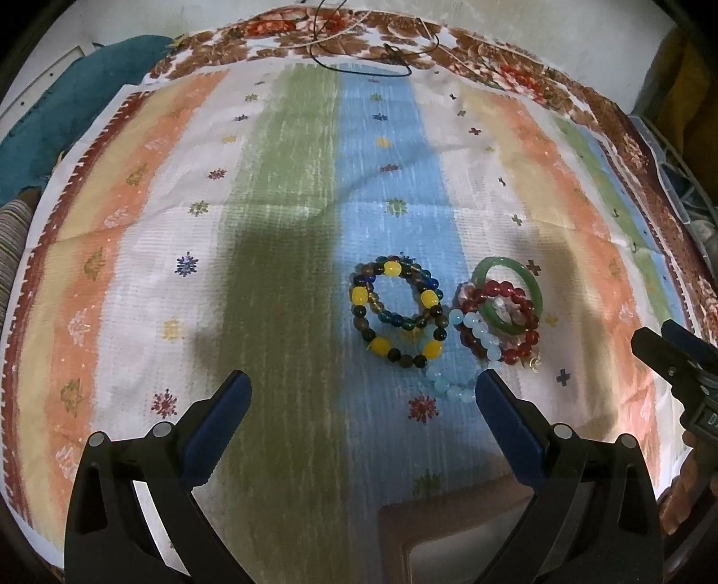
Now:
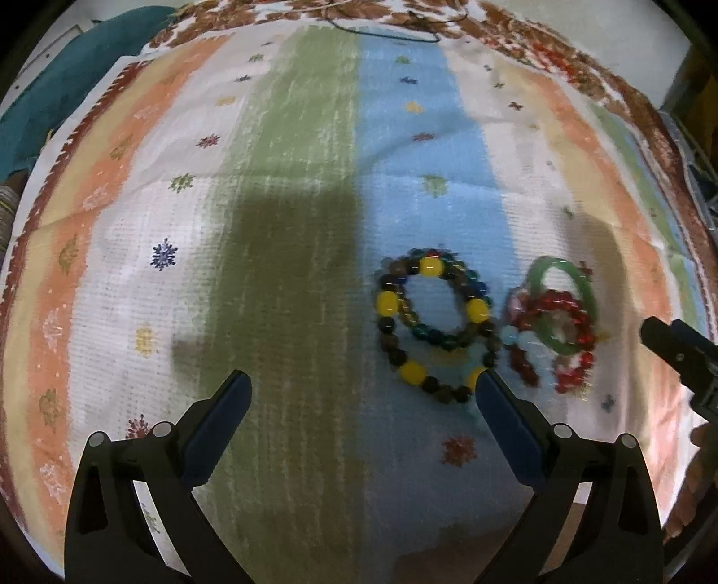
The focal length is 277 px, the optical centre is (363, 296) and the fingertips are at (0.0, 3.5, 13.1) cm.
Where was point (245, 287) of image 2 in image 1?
[254, 287]
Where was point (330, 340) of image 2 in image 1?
[318, 323]
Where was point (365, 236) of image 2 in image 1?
[343, 248]
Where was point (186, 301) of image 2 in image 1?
[208, 298]
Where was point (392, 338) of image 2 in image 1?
[364, 321]
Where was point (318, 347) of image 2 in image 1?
[309, 328]
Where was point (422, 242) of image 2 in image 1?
[387, 251]
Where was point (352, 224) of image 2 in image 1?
[333, 240]
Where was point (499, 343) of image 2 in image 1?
[447, 322]
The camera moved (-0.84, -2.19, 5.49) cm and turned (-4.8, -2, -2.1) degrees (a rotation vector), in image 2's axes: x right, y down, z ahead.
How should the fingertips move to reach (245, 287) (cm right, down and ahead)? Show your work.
Same point in image 1: (254, 287)
Lens distortion: small
With the camera's turn undone = (254, 287) rotated by (4.8, 2, 2.1) degrees = (265, 260)
Disparity in y = 260 − 287 = -27 px
Pixels from centre = 260 − 296 = -36 px
Depth = (focal length × move down − pixels from centre × move ahead) / disparity = (277 × (-2.19) − (-36) × 5.49) / (-27) = (-606.63 − (-197.64)) / (-27) = -408.99 / (-27) = 15.1 cm
Right of the camera ≈ -6.9 cm
Down from the camera ≈ -0.5 cm
Offset = (right, down, depth) − fingertips = (-6.9, -0.5, 15.1) − (0.0, 3.5, 13.1) = (-6.9, -4.0, 2.0) cm
Between the fingers? no
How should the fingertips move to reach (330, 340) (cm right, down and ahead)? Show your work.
Same point in image 1: (318, 323)
Lens distortion: small
With the camera's turn undone = (318, 323) rotated by (4.8, 2, 2.1) degrees = (328, 298)
Disparity in y = 298 − 340 = -42 px
Pixels from centre = 298 − 296 = 2 px
Depth = (focal length × move down − pixels from centre × move ahead) / disparity = (277 × (-2.19) − 2 × 5.49) / (-42) = (-606.63 − 10.98) / (-42) = -617.61 / (-42) = 14.7 cm
Right of the camera = (x − centre x) × depth / focal length = (330 − 363) × 14.7 / 277 = -1.8 cm
Down from the camera = (y − centre y) × depth / focal length = (340 − 296) × 14.7 / 277 = 2.3 cm
Offset = (right, down, depth) − fingertips = (-1.8, 2.3, 14.7) − (0.0, 3.5, 13.1) = (-1.8, -1.2, 1.6) cm
Between the fingers? no
